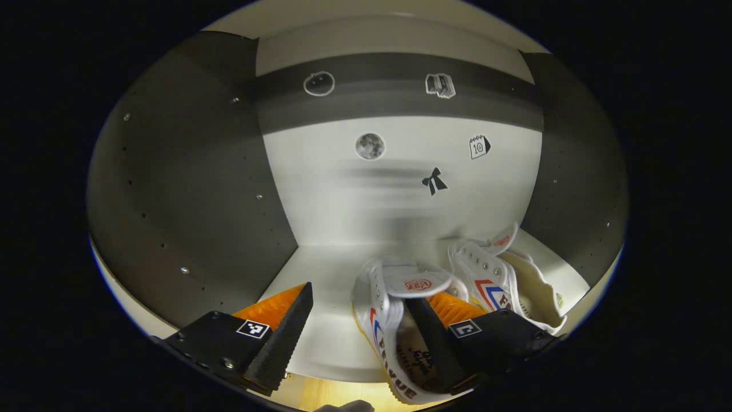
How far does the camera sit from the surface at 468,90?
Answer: 17.7cm
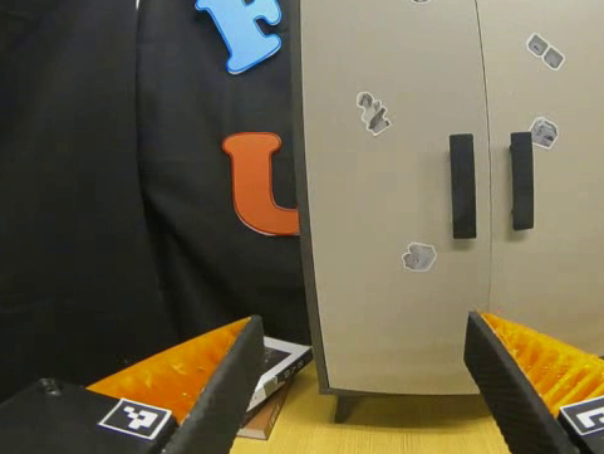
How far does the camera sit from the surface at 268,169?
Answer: 107.2cm
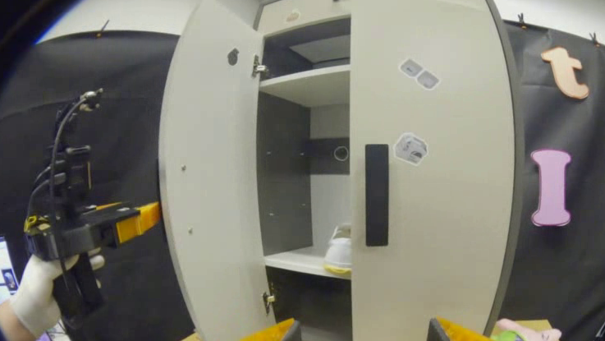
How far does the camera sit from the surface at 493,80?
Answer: 31.7cm
